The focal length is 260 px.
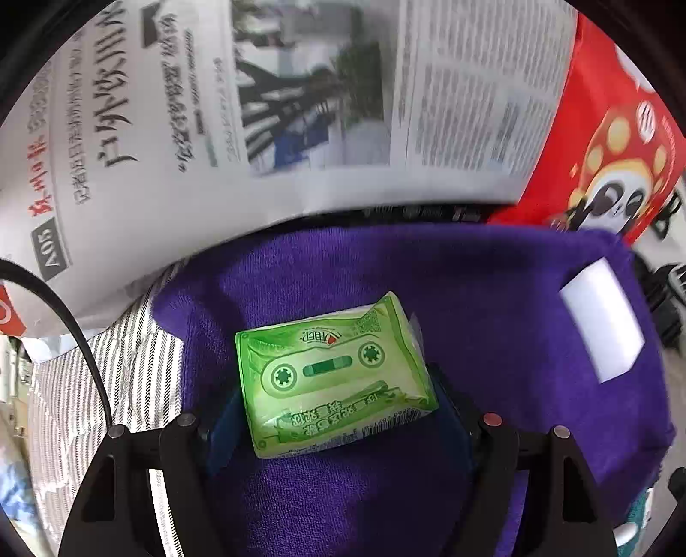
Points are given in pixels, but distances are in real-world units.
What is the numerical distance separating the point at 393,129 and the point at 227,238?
87mm

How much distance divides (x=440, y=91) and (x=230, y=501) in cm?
20.4

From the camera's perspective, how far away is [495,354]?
131mm

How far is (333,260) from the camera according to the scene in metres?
0.13

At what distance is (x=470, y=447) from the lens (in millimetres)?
65

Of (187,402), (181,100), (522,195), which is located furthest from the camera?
(522,195)

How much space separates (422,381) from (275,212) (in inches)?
3.84

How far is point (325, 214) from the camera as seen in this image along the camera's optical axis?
130mm

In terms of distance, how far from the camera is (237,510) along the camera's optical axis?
8.8 centimetres

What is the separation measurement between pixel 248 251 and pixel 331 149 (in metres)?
0.06

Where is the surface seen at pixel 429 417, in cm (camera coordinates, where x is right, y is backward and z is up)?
(4.6, -11.7, -6.0)

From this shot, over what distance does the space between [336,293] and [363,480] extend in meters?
0.10

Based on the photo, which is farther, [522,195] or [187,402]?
[522,195]

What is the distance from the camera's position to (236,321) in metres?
0.12

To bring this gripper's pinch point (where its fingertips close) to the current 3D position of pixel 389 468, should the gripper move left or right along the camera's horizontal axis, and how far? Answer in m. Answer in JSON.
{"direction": "right", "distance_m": 0.025}

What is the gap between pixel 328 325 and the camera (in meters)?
0.11

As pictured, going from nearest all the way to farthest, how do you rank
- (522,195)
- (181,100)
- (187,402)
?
(181,100), (187,402), (522,195)

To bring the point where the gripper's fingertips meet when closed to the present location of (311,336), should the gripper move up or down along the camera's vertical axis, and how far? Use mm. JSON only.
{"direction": "up", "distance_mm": 18}

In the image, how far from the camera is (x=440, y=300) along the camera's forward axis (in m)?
0.14

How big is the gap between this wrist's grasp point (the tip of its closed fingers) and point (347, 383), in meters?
0.03

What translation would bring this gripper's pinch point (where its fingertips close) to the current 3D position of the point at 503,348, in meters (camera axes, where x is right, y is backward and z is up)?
(0.098, -0.002, 0.004)

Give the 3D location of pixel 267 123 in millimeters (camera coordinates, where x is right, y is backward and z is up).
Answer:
(-28, -85, 69)

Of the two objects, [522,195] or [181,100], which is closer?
[181,100]

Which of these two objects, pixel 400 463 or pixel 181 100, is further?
pixel 400 463

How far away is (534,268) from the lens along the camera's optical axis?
0.469 ft

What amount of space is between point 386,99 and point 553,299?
170 mm

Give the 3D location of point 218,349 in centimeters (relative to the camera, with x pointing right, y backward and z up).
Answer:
(-5.5, -11.0, -2.4)
